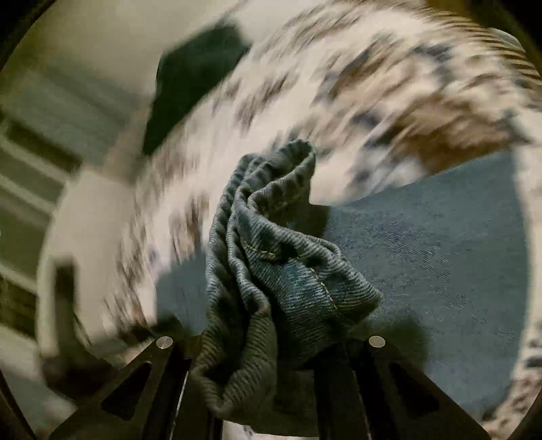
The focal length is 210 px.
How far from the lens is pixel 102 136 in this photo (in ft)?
3.173

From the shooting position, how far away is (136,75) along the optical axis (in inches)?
42.66

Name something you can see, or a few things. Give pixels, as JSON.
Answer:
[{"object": "bed", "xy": [339, 85]}, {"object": "dark green cloth", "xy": [190, 85]}, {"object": "pants", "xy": [271, 271]}]

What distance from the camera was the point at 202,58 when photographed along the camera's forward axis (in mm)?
671

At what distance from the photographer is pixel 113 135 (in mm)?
1056

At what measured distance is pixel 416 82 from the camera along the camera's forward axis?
0.168 metres
